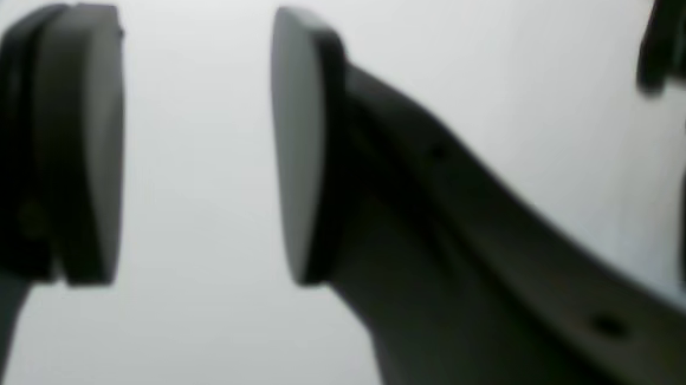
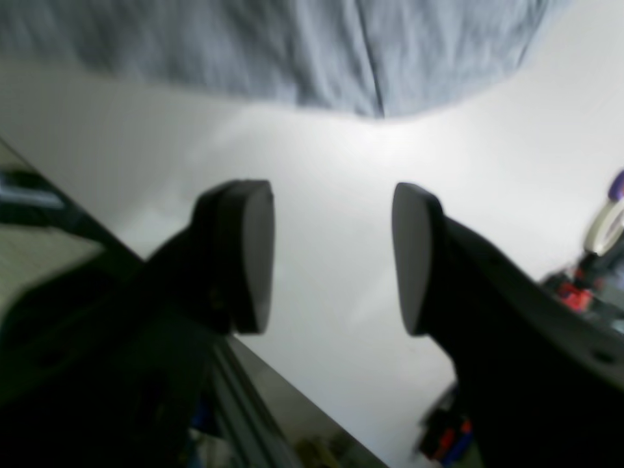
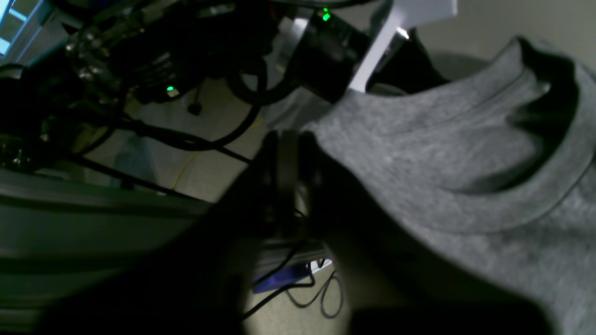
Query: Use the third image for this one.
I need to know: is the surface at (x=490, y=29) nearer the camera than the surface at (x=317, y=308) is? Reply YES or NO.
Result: YES.
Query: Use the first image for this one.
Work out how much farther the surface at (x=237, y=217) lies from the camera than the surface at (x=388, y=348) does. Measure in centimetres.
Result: About 18.3 cm.
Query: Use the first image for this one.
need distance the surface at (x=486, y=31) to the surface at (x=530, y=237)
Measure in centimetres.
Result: About 33.1 cm.
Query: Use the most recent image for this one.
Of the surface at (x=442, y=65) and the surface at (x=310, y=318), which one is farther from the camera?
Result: The surface at (x=310, y=318).
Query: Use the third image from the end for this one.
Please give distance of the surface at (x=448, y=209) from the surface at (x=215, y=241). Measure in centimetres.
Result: About 20.5 cm.
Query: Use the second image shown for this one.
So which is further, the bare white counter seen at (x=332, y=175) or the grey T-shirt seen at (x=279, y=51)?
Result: The bare white counter.
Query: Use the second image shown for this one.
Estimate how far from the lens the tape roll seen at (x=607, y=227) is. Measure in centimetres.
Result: About 65.7 cm.
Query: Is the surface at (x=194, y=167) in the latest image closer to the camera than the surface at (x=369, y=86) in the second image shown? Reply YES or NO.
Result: NO.
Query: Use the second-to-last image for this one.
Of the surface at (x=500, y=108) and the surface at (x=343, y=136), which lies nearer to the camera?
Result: The surface at (x=343, y=136).
